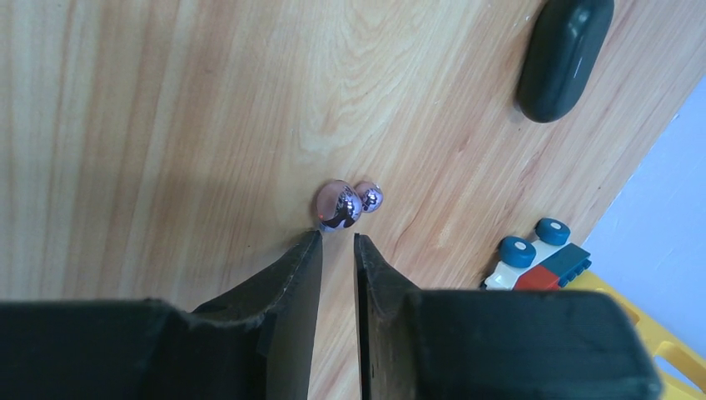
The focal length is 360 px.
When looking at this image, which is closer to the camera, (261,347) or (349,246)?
(261,347)

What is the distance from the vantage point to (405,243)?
0.661 feet

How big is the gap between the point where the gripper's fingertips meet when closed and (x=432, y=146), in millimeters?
66

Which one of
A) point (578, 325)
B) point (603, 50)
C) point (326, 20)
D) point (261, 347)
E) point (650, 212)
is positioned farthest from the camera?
point (650, 212)

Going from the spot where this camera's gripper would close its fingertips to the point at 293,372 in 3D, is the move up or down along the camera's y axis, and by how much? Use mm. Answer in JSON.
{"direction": "down", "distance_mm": 28}

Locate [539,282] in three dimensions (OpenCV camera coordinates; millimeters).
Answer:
(149, 67, 279)

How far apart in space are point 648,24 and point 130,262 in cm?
35.3

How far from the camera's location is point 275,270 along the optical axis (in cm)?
10.1

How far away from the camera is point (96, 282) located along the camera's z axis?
0.103m

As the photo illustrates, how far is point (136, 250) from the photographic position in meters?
0.105

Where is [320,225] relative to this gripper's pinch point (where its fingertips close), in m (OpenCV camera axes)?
(-0.006, -0.006, 0.000)

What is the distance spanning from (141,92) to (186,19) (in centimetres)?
2.1

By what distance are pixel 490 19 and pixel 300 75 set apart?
93mm

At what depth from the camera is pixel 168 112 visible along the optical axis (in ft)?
0.302

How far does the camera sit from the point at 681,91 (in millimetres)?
414

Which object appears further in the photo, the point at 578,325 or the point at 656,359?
the point at 656,359

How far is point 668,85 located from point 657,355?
0.276 metres

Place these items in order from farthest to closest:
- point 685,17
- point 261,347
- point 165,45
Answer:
1. point 685,17
2. point 165,45
3. point 261,347

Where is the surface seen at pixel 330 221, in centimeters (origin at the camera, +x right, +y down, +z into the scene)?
(-0.7, 0.9, 13.7)

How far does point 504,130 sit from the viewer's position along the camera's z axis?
205 millimetres

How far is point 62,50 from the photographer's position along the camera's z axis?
0.073 meters

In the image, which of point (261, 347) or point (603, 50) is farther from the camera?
point (603, 50)

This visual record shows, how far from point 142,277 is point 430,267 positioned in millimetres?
176

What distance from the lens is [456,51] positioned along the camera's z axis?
14.7cm

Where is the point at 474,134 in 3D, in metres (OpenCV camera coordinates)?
(0.066, -0.033, 0.188)

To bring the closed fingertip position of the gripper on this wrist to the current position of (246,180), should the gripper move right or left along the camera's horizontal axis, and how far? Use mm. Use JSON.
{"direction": "left", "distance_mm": 28}

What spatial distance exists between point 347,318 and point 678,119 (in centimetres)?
52.6
